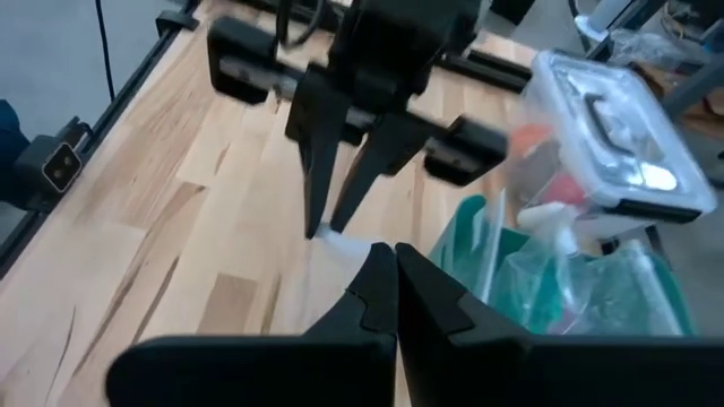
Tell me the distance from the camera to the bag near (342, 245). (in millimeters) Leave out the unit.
467
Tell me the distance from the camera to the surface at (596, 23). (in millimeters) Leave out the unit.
2603
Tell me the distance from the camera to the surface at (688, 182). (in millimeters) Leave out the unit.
453
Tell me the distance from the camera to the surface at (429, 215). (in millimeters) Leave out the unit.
527
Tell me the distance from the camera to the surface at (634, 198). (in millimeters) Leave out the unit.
413
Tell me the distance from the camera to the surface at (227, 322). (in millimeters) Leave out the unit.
383
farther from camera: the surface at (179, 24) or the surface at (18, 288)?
surface at (179, 24)
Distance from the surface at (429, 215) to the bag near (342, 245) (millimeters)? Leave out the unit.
141
